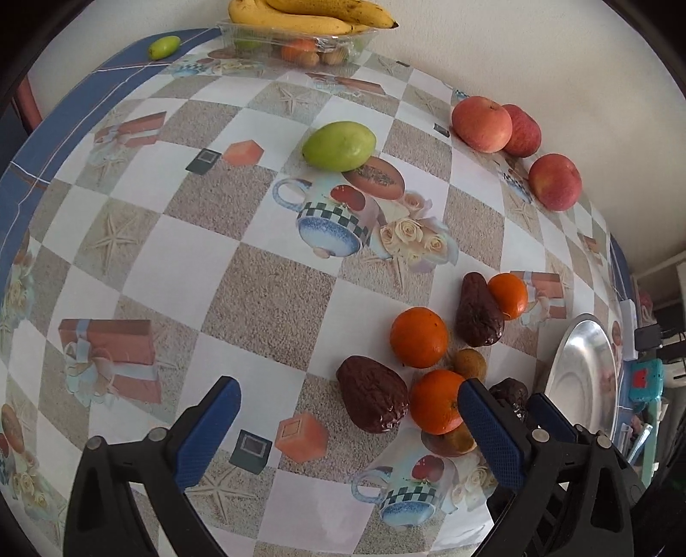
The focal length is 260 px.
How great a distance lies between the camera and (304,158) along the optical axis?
184 millimetres

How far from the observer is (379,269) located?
0.179 meters

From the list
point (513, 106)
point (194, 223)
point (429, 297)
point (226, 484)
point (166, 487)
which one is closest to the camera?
point (166, 487)

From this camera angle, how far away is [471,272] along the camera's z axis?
185mm

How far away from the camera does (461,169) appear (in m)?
0.224

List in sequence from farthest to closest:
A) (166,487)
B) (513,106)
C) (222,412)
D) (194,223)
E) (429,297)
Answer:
(513,106) > (429,297) > (194,223) > (222,412) > (166,487)

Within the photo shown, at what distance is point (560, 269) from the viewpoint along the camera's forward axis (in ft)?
0.762

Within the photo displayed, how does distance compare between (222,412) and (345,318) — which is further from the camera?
(345,318)

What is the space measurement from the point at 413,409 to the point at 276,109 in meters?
0.266

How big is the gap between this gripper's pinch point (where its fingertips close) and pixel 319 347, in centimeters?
3.0

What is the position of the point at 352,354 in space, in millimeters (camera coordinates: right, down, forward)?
(3, 32, 159)

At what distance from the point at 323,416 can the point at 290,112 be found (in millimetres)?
247

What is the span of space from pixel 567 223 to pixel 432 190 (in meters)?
0.270

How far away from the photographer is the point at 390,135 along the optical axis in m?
0.211

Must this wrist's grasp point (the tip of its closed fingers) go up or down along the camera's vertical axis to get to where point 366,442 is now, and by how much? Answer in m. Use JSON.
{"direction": "down", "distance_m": 0.053}

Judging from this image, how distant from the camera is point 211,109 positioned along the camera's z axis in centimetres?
17.2

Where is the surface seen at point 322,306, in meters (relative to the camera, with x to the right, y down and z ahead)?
(-0.015, 0.003, 0.162)

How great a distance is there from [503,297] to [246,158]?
0.723 ft

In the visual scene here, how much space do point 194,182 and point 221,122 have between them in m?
0.071

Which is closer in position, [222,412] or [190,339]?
[222,412]

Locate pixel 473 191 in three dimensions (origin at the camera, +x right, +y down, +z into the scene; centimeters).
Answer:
(12.2, -10.7, 21.9)

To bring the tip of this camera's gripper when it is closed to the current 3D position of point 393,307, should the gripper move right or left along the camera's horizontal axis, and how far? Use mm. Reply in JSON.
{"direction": "right", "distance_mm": 31}

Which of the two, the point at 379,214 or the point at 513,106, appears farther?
the point at 513,106

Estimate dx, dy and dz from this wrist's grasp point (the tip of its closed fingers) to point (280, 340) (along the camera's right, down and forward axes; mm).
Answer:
(-39, -12, 18)

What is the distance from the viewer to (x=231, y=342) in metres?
0.141

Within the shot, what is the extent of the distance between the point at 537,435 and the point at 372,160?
21.8 cm

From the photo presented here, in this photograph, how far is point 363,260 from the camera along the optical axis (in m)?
0.177
